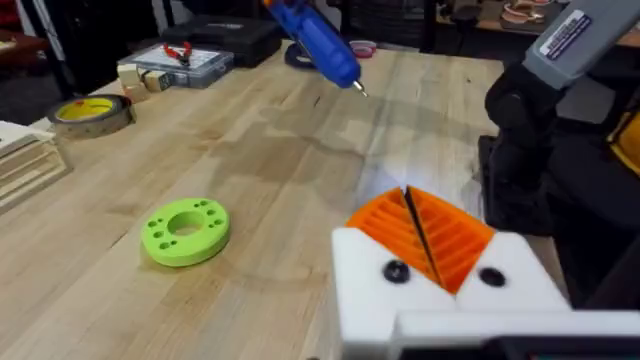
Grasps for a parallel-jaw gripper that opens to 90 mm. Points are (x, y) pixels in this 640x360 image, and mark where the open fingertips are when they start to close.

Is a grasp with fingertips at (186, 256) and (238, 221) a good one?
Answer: No

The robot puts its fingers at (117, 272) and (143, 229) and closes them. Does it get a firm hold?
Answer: No

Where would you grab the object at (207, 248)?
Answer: [[181, 231], [219, 271]]

